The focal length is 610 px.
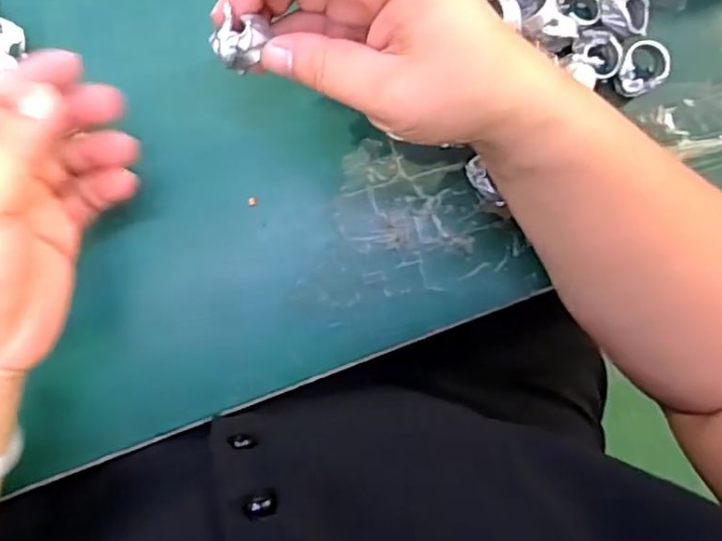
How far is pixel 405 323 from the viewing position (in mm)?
321

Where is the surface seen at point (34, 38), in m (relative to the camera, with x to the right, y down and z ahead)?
(-0.173, -0.123, 0.289)

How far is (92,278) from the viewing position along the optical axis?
30.4 cm

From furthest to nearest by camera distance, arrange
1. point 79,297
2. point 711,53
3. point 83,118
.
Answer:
1. point 711,53
2. point 79,297
3. point 83,118

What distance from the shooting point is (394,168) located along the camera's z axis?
32.4cm

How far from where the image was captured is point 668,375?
0.31 meters

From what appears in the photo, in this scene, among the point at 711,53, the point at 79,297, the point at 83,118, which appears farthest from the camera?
the point at 711,53

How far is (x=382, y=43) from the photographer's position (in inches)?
8.87

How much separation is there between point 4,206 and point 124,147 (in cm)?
6.3

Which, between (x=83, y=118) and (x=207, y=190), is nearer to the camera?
(x=83, y=118)

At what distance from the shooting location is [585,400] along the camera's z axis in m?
0.48

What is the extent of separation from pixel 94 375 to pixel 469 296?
196 mm

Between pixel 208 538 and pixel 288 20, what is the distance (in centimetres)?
20.6

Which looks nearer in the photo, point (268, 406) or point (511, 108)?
point (511, 108)

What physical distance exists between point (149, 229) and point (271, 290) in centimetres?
7.3

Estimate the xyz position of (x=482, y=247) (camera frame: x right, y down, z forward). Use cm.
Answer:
(5.8, -1.4, 32.9)

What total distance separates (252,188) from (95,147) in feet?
0.31

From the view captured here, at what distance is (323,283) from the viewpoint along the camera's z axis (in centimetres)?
31.4

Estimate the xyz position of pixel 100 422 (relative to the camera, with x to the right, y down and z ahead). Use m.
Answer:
(-0.133, 0.076, 0.300)

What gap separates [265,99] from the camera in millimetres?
312

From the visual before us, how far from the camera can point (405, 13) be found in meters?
0.21

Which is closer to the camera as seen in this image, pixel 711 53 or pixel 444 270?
pixel 444 270

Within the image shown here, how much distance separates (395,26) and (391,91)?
23 mm
